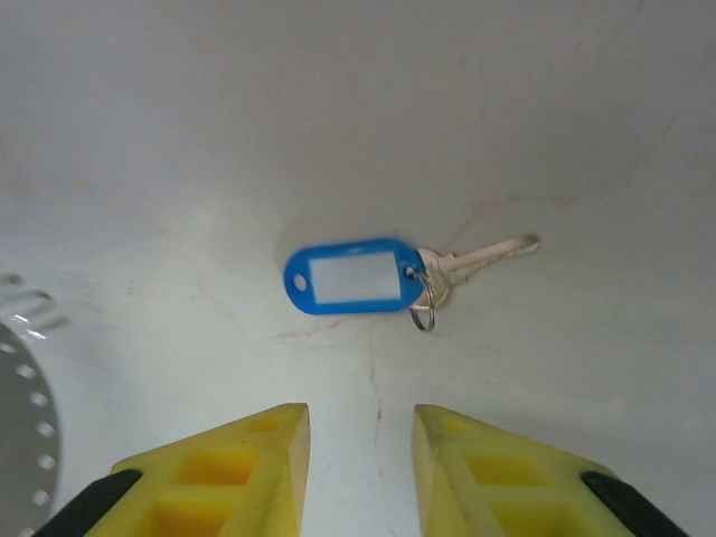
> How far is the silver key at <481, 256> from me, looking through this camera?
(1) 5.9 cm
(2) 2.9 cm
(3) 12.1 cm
3
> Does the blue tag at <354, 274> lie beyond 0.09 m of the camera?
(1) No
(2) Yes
2
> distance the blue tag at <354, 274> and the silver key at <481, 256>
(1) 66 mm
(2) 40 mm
2
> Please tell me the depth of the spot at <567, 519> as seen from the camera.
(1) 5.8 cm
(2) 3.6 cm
1
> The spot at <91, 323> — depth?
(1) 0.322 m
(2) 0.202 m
2
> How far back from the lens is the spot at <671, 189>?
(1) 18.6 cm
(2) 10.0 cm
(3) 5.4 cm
2
